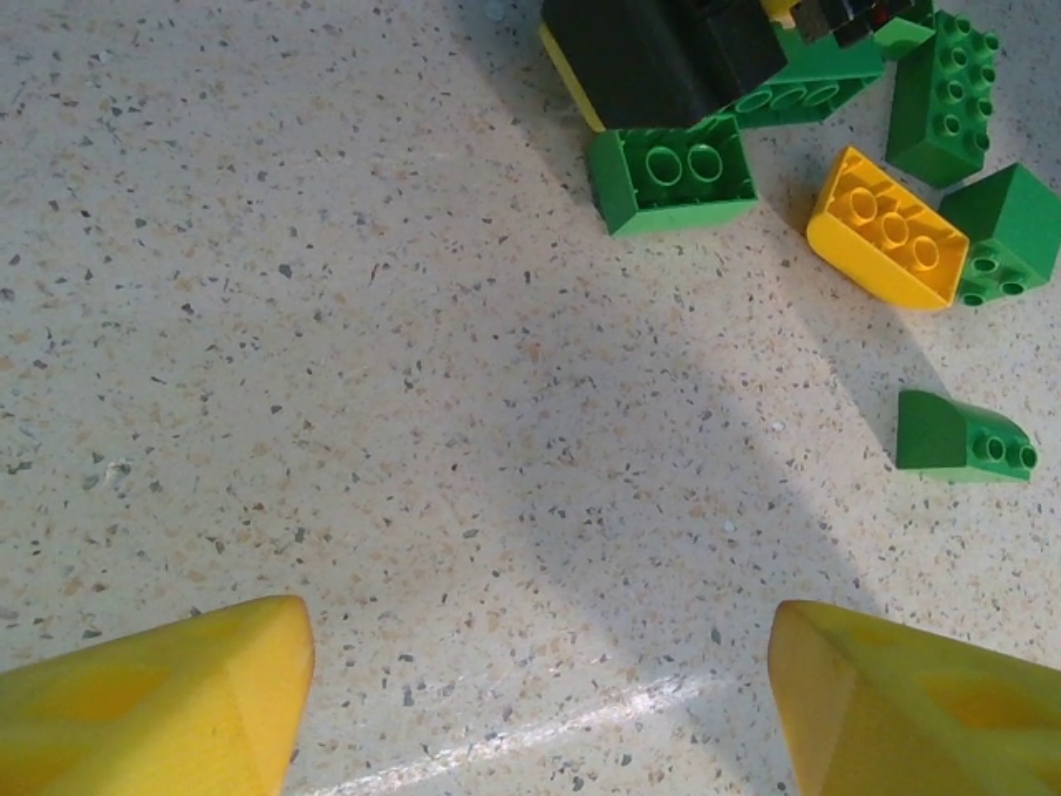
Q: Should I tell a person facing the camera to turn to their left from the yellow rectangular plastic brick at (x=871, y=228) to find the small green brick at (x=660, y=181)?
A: no
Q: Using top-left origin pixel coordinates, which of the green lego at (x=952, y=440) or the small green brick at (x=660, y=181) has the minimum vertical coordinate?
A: the small green brick
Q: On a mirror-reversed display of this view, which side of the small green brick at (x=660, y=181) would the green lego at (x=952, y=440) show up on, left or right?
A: left
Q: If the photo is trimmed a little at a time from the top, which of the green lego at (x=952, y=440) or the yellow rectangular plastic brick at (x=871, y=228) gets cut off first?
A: the yellow rectangular plastic brick
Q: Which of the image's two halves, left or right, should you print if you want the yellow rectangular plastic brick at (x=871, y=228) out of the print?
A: left
